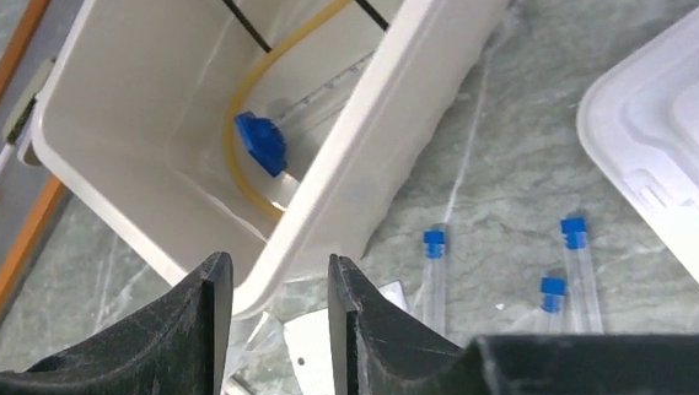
- From the viewpoint of this shot, is the spot at (25, 364) under 0.9 m away?
- Yes
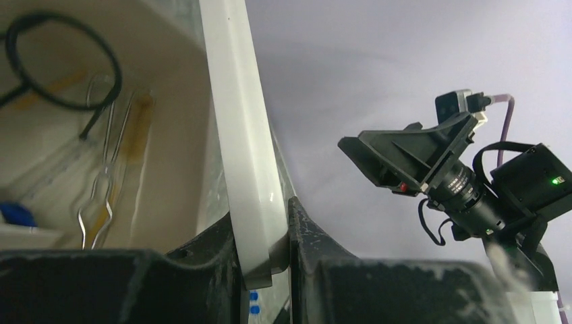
- From the viewpoint of this shot, is the spot at (150, 97) under 0.2 m away?
- No
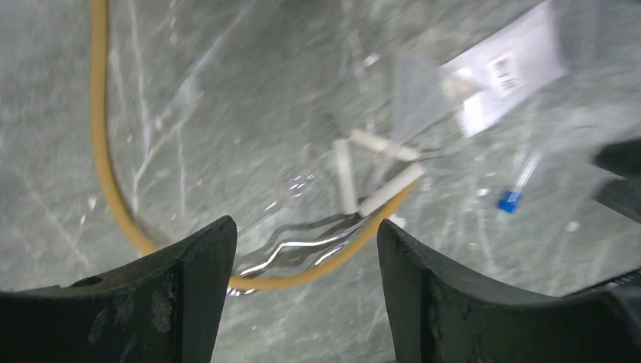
- From the viewpoint of this shot, is the spot at (604, 159) under 0.5 m away?
- Yes
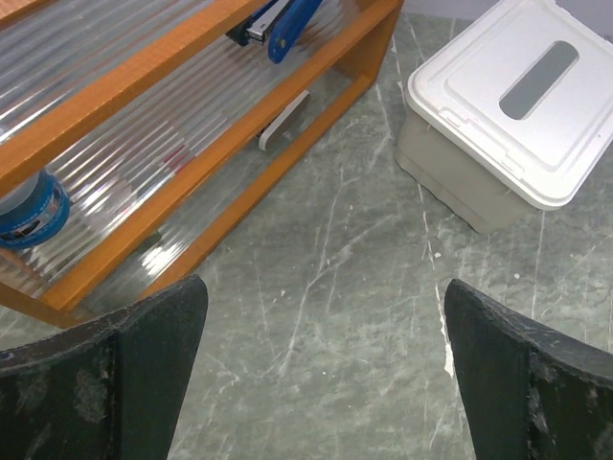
- From the viewpoint of this shot, is the spot at (253, 192) under 0.8 m away?
- Yes
